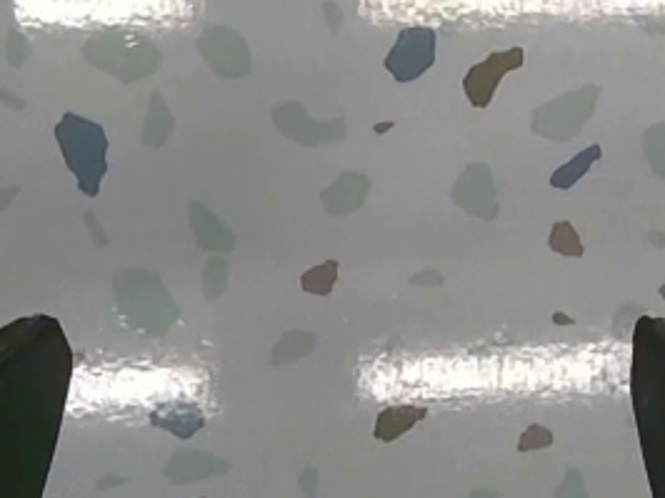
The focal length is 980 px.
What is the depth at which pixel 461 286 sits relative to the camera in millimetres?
263

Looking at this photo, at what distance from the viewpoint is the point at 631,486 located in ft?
0.89

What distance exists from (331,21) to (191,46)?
0.04 m

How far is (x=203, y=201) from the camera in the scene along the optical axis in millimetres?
259

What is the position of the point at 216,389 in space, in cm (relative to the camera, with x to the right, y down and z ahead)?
(-3.1, 3.7, 26.7)

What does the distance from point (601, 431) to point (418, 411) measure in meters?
0.05

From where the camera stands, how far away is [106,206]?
25.9 cm

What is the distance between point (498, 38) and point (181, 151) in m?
0.09

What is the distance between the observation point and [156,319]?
263 mm

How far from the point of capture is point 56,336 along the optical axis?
0.15 meters

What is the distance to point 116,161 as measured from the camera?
0.843ft

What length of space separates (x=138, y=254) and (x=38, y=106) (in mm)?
46

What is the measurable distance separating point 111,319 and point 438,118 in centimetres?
10.1

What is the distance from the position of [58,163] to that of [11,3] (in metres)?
0.04

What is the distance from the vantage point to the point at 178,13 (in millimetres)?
251

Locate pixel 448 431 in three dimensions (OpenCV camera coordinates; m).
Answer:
(0.032, 0.049, 0.269)

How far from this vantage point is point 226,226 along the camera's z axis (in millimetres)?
260

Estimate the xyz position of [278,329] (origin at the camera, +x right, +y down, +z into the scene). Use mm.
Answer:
(-14, 21, 264)
